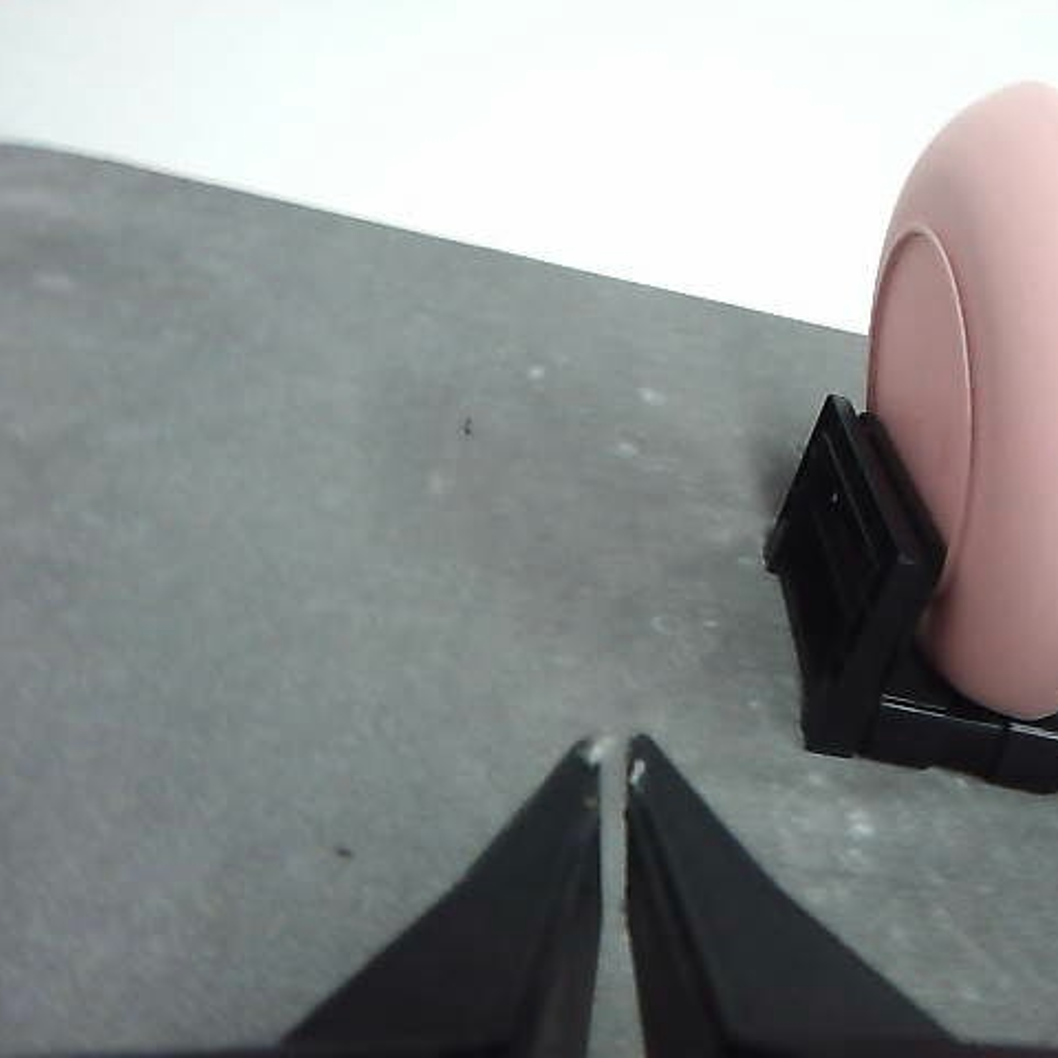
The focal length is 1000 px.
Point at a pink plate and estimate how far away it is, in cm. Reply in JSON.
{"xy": [1006, 384], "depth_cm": 25.8}
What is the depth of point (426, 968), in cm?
7.6
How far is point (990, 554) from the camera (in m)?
0.271
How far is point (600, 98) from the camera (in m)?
0.666
